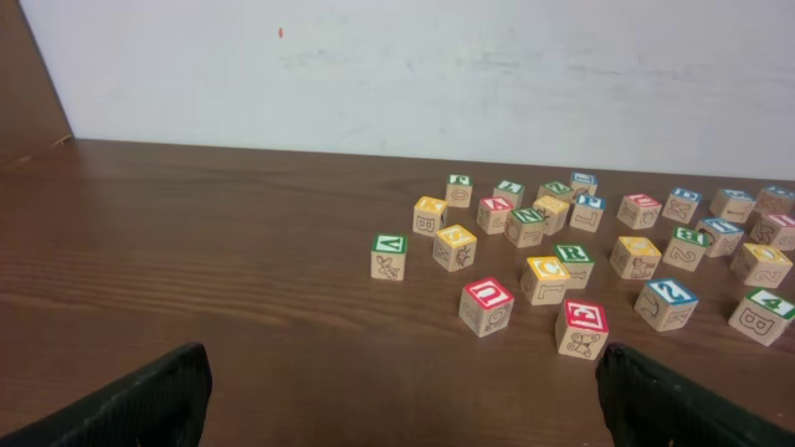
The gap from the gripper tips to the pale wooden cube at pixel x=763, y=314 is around 36.4 centimetres.
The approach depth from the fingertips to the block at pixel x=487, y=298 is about 18.5 centimetres.
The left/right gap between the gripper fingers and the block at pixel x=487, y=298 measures 6.8 centimetres to the right.
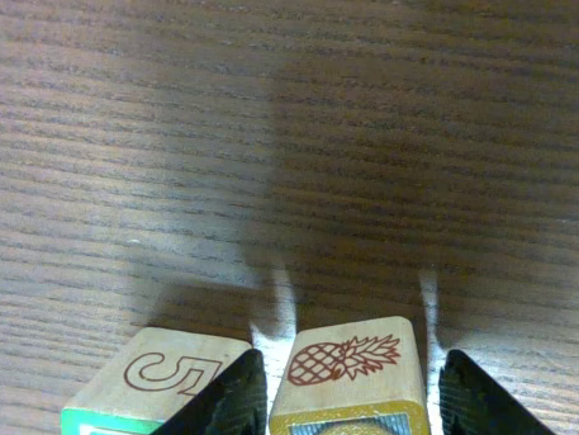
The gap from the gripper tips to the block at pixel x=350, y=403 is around 2.0 centimetres.
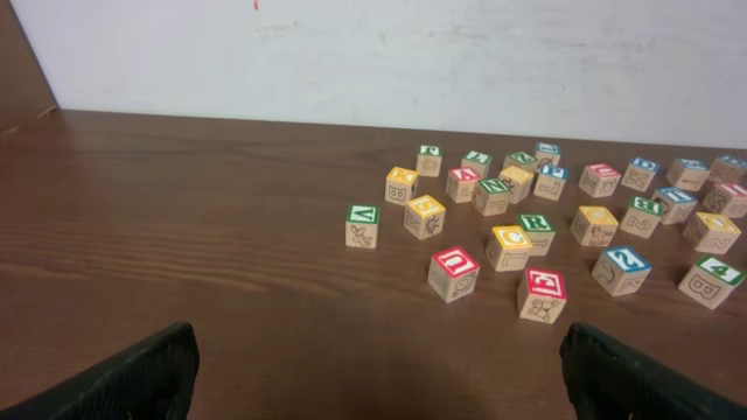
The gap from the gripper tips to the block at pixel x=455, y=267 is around 22.8 centimetres.
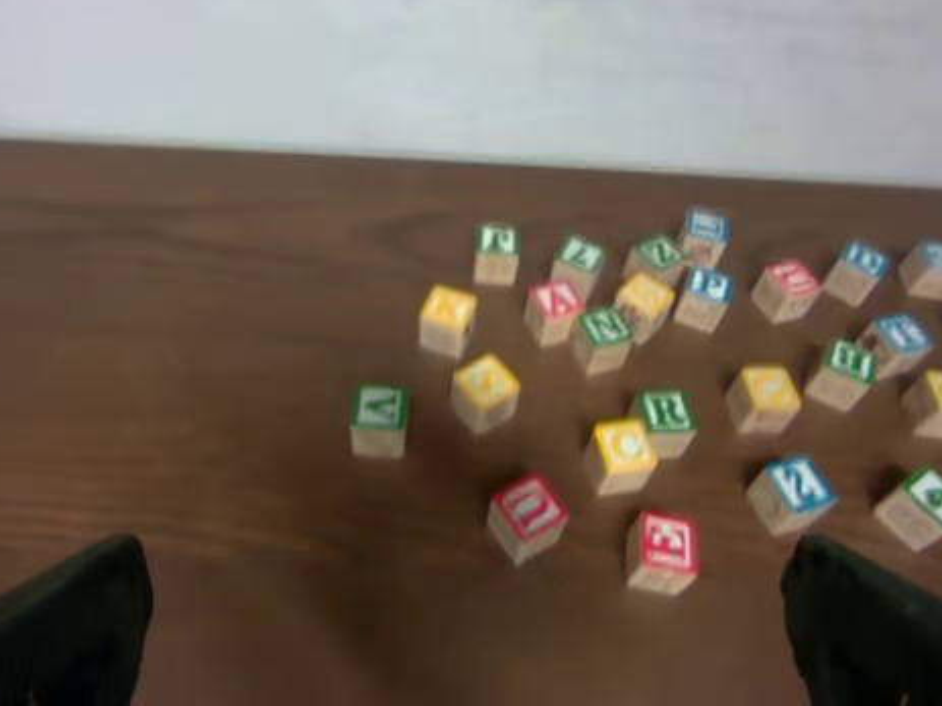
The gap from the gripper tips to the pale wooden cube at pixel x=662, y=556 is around 27.1 centimetres.
